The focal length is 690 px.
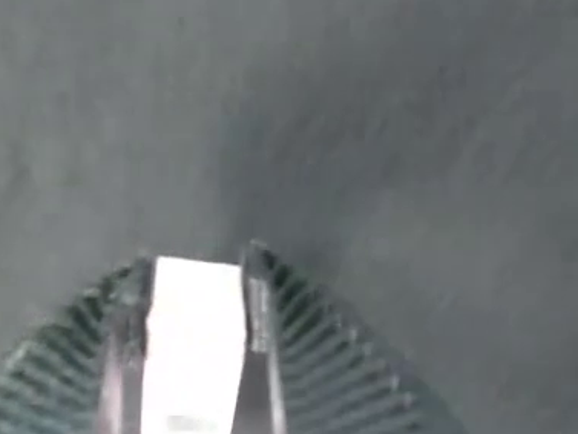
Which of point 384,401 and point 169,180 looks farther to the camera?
point 169,180

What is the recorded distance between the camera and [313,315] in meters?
0.113

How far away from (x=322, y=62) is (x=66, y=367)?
0.241 ft

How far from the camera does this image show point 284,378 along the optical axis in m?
0.100

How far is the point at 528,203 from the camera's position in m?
0.151

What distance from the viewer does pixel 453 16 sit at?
133 millimetres

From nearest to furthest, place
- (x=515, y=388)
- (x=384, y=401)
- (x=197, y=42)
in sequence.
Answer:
(x=384, y=401), (x=197, y=42), (x=515, y=388)

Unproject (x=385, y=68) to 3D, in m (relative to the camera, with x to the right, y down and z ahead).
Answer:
(0.019, -0.029, 0.136)

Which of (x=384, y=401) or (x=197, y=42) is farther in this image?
(x=197, y=42)

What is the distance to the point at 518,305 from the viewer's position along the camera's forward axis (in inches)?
6.32

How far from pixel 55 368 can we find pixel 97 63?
0.060 meters

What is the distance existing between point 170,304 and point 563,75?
88 millimetres

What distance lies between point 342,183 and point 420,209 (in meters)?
0.018

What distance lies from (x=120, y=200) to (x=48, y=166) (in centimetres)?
1.6

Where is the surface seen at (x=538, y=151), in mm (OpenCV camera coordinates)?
(51, -14, 146)

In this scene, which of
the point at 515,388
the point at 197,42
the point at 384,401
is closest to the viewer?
the point at 384,401

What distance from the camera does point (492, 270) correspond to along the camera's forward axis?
0.156 m

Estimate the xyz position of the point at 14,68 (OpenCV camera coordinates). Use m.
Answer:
(-0.052, -0.028, 0.128)

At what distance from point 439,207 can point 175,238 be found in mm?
56

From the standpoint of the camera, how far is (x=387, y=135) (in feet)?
0.464

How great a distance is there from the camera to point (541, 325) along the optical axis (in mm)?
163

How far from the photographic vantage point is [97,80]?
13.1 cm

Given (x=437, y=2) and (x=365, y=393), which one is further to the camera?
(x=437, y=2)
